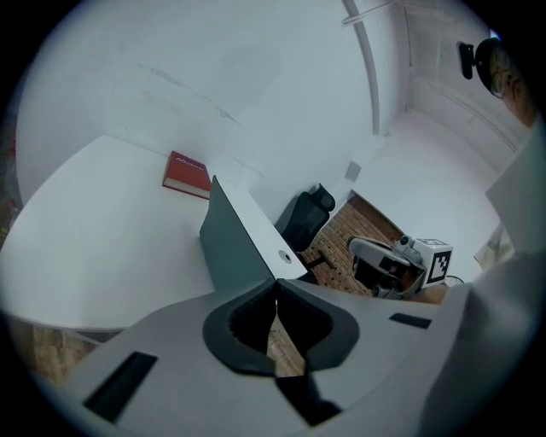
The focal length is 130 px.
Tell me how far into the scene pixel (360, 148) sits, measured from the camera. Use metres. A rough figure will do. 1.20 metres or so.
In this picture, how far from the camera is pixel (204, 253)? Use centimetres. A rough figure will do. It's roughly 26 centimetres from the lens.
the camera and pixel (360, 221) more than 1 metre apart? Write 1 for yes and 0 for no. 1
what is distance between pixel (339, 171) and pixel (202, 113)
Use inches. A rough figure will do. Looks like 53 inches.
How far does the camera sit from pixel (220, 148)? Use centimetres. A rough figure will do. It's about 55 centimetres away.
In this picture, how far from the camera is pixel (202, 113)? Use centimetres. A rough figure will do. That's 40 centimetres.
